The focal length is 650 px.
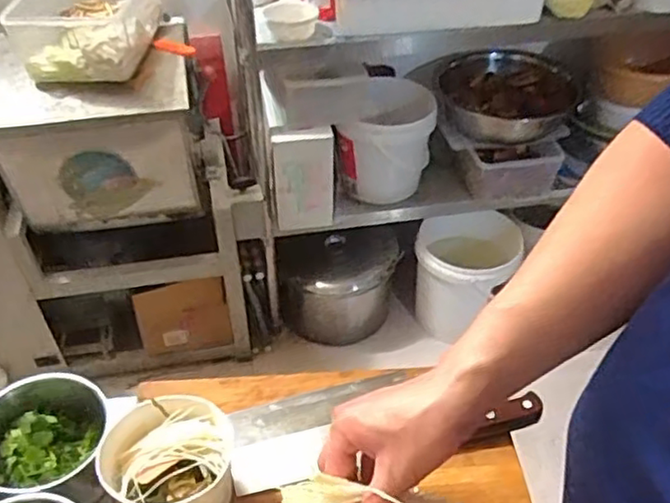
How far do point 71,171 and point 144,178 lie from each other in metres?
0.147

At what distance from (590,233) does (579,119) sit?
1.358 metres

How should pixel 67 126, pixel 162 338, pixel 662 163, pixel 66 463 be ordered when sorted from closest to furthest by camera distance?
1. pixel 662 163
2. pixel 66 463
3. pixel 67 126
4. pixel 162 338

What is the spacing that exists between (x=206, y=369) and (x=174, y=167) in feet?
2.079

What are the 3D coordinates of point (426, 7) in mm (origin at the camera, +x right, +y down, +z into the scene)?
(185, -484, 1397)

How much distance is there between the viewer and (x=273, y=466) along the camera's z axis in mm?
653

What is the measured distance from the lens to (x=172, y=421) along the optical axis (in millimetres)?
601

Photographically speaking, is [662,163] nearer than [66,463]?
Yes

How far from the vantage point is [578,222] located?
43.6cm

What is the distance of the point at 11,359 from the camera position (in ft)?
5.242

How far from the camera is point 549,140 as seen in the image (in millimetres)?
1698

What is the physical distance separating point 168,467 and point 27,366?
4.047 ft

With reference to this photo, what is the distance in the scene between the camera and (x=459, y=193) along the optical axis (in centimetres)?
169.0

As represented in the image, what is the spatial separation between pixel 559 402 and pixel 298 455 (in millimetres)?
275

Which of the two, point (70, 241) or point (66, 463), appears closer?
point (66, 463)

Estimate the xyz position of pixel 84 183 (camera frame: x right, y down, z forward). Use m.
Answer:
(-0.528, -0.136, 1.378)

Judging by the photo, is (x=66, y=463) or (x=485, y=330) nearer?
(x=485, y=330)

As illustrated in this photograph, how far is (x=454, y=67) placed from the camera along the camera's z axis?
1816 mm

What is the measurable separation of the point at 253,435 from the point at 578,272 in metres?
0.382

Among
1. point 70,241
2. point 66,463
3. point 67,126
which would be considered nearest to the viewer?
point 66,463

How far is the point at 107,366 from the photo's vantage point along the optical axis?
173.3 cm

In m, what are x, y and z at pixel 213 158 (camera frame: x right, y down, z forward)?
(-0.289, -0.210, 1.565)

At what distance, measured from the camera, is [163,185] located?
1.451m
